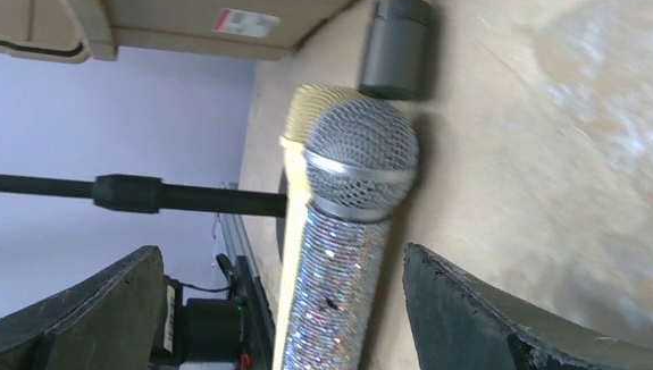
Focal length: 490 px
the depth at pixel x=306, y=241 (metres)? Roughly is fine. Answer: 0.23m
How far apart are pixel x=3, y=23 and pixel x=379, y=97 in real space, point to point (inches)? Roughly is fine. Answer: 16in
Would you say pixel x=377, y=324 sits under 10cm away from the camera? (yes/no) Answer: no
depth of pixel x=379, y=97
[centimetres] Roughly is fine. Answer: 23cm
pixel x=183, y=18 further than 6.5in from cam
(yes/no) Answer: yes
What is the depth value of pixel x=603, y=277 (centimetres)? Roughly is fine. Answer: 13cm
